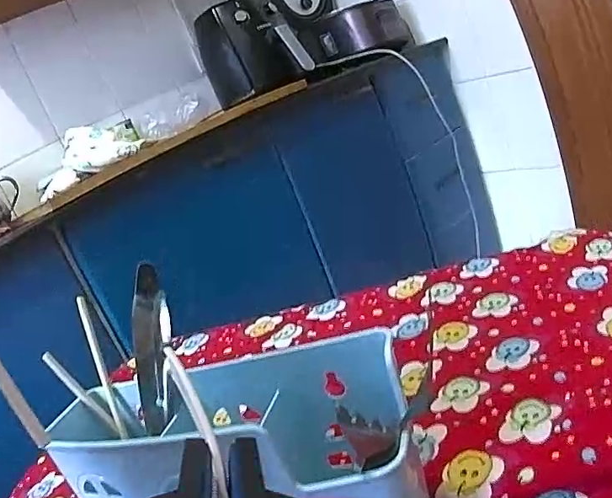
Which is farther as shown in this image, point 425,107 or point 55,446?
point 425,107

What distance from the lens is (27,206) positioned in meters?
1.156

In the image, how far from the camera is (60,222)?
74.3 centimetres

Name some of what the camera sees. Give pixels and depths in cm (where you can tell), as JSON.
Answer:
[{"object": "metal utensil", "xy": [146, 345], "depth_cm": 26.5}, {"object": "red flowered cloth", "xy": [591, 495], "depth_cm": 22.3}, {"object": "holder", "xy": [347, 411], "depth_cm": 25.1}, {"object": "thin white utensil", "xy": [204, 420]}]

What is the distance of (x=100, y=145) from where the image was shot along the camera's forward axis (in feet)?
2.849

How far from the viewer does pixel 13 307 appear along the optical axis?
0.687 meters

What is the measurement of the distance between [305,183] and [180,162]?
29.3cm

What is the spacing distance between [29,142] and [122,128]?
24.9cm

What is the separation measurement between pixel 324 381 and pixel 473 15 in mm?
1421

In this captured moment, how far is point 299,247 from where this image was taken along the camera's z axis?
107.2 cm

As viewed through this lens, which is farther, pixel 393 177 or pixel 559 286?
pixel 393 177

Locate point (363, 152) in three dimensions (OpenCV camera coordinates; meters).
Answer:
(0.139, -0.230, 1.213)

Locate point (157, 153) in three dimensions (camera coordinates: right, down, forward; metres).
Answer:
(-0.240, -0.162, 0.825)

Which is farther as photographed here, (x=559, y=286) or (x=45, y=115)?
(x=45, y=115)

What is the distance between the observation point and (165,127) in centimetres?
120.4

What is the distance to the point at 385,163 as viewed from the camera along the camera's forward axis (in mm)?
1265

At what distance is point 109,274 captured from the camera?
2.610 ft

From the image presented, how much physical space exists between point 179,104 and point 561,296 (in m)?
1.297
